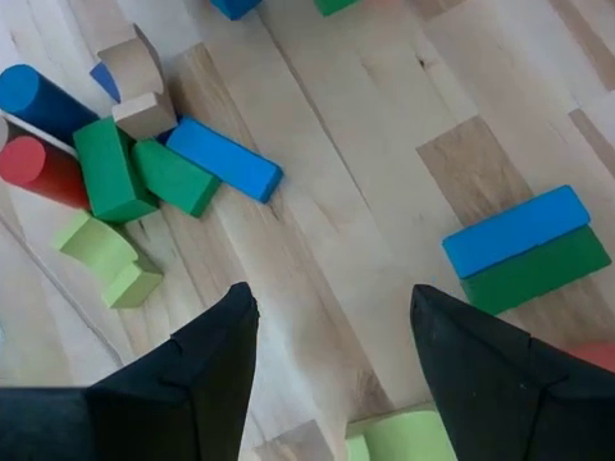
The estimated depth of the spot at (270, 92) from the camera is 11 inches.
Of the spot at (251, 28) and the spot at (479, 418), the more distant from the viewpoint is the spot at (251, 28).
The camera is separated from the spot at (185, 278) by 11 inches.
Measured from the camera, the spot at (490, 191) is 10 inches away.
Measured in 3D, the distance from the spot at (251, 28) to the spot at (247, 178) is 5 inches.
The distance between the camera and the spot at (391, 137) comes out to 11 inches.
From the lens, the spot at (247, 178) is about 10 inches away.
